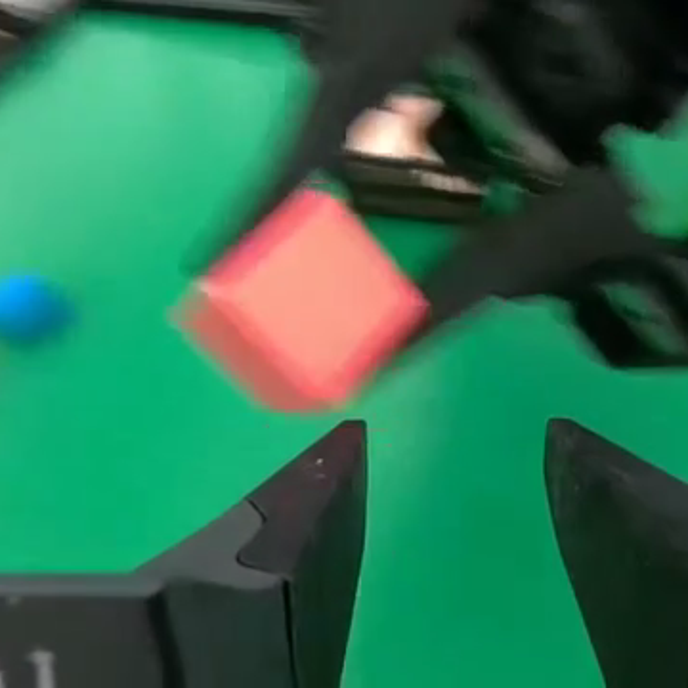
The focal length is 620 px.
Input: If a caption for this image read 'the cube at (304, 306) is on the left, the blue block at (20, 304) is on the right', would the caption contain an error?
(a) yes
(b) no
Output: a
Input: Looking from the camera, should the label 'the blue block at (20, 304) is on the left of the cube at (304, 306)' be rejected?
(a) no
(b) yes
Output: a
